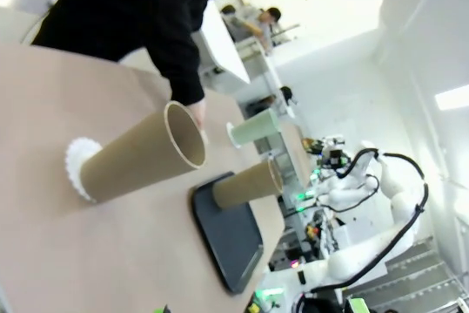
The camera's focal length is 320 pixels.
<question>What is the distance between the side coaster near (x=79, y=160) and the table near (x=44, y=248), measured point to point? Write numbers in words.</question>
<answer>Fourteen centimetres.</answer>
<question>Please tell me whether the table or the side coaster is farther from the camera.</question>
<answer>The side coaster.</answer>
<question>How far does the brown side cup lie from the point of view of this shot? Write numbers in words.</question>
<answer>Thirty-six centimetres.</answer>
<question>I'd like to know the width of the brown side cup. Write numbers in words.</question>
<answer>Seven centimetres.</answer>
